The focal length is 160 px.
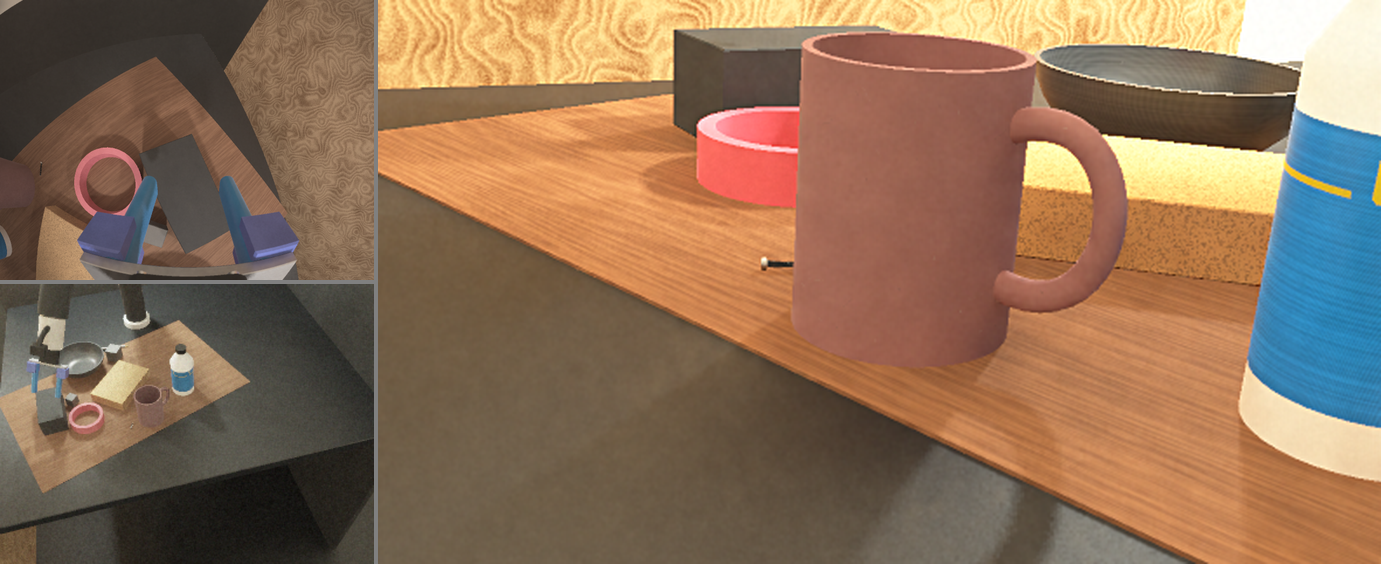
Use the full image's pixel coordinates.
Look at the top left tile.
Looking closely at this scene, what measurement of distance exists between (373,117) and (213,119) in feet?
0.99

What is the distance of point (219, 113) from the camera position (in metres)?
0.27

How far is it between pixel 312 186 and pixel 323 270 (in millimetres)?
315

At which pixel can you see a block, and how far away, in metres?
[156,233], 0.172 metres

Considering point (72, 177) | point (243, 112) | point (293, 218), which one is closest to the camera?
point (72, 177)

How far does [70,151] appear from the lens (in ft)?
0.66

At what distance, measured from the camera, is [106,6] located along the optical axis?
4.426ft

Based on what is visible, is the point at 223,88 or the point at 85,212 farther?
the point at 223,88

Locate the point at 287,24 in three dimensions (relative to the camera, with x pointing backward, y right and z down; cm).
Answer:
(-24.7, 22.0, -25.6)

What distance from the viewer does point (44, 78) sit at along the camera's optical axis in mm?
220

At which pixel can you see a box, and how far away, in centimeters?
[187,192], 17.0 centimeters

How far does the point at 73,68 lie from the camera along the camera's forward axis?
0.24 meters

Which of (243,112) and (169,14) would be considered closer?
(243,112)

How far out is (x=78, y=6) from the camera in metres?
1.29

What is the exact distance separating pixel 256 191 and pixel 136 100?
0.24 m

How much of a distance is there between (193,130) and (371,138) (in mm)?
330

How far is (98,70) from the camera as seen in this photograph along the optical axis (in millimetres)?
247

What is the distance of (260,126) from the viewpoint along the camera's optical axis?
1.500ft

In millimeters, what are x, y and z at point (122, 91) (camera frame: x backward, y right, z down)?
(-243, -106, -79)
